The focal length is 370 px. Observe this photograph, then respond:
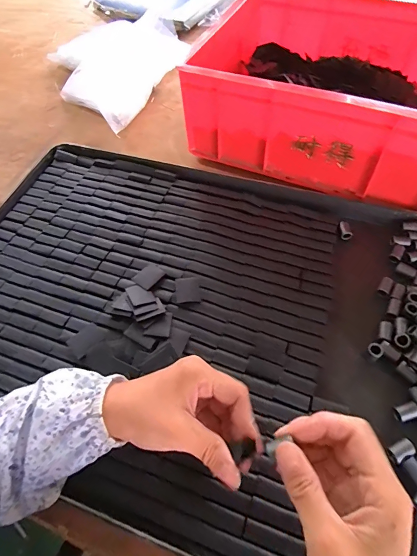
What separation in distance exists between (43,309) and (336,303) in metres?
0.33

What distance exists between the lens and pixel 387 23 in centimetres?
52.7

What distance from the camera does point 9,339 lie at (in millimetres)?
410

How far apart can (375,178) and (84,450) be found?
0.42 metres

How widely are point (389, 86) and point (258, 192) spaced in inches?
10.82

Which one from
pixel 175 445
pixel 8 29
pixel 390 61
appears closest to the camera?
pixel 175 445

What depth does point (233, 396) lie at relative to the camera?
31.0 centimetres

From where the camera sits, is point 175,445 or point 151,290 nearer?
point 175,445

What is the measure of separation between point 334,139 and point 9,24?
0.92 m

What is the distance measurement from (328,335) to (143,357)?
0.626 feet

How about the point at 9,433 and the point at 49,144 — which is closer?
the point at 9,433

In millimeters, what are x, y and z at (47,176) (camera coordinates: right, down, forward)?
(-237, -154, 528)

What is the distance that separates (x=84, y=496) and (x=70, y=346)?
0.13m

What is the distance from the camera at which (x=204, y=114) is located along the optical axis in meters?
0.48

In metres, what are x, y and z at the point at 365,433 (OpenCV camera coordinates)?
(0.103, 0.099, 0.264)

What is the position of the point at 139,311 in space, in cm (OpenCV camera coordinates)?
(-7.3, 3.1, 40.0)

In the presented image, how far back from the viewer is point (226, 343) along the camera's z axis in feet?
1.30

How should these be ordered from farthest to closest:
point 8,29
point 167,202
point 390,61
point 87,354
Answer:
point 8,29
point 390,61
point 167,202
point 87,354

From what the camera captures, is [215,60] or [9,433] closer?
[9,433]

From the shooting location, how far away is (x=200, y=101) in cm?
46.8

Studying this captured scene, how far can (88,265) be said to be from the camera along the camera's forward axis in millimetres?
450

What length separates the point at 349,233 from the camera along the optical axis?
460 mm

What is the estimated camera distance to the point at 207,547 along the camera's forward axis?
32.9 cm
